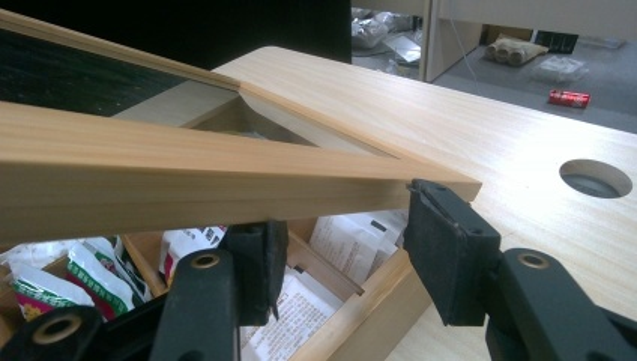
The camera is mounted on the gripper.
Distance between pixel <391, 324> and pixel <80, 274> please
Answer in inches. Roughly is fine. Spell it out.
Seven inches
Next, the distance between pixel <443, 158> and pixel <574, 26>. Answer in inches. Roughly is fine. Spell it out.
Fifty-one inches
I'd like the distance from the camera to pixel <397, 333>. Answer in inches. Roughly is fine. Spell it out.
Seven inches
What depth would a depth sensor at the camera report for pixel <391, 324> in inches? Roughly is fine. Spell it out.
Seven inches
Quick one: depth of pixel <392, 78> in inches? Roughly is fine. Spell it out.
Eighteen inches
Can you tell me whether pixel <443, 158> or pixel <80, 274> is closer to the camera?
Pixel <80, 274>
